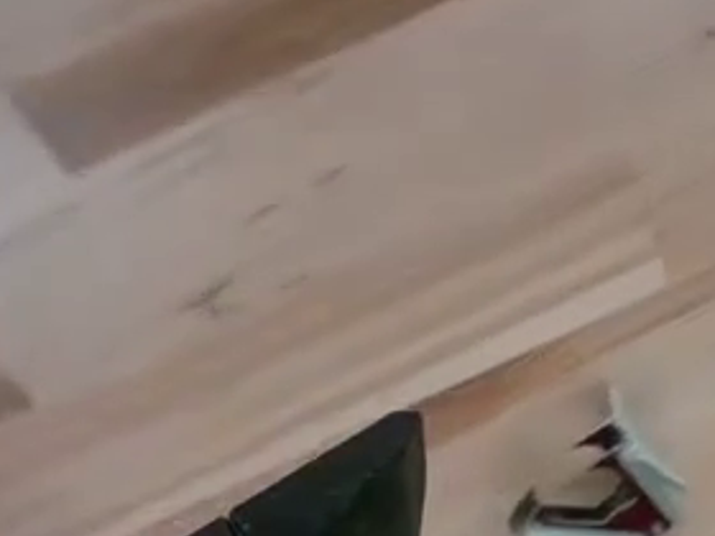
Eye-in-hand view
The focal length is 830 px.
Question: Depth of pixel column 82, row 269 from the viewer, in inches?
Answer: 7.9

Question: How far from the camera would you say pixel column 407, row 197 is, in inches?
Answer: 7.7

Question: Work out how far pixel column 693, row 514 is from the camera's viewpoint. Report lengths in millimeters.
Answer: 237

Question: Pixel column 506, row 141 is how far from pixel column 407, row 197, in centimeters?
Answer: 2.6

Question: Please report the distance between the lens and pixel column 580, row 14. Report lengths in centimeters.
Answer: 17.7

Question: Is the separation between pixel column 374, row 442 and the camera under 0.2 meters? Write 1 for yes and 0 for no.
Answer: 1

